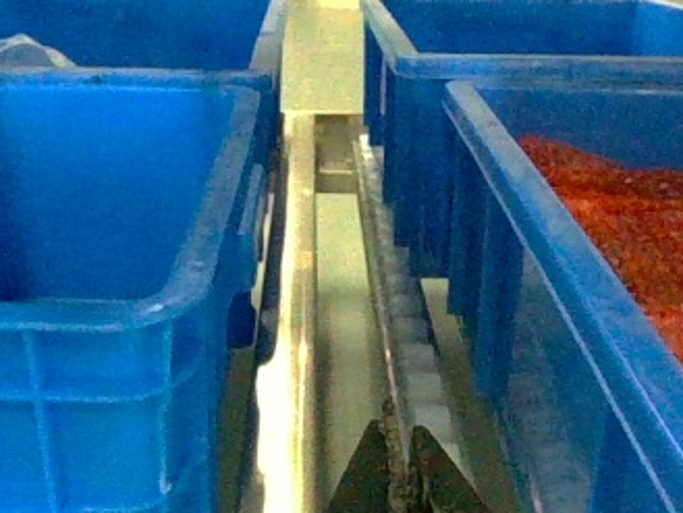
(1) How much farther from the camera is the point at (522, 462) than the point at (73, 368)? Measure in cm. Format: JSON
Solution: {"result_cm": 18.1}
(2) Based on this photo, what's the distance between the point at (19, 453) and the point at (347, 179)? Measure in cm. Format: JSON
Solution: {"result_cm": 81.8}
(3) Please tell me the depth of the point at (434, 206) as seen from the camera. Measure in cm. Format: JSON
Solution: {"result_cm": 63.3}
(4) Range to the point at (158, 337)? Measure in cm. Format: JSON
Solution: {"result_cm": 26.0}
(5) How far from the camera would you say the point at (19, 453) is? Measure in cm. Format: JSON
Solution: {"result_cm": 27.1}
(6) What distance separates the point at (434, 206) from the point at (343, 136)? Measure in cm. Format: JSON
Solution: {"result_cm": 44.1}
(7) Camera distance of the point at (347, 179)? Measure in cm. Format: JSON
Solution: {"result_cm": 106.4}
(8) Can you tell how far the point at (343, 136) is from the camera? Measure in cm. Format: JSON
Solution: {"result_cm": 105.3}
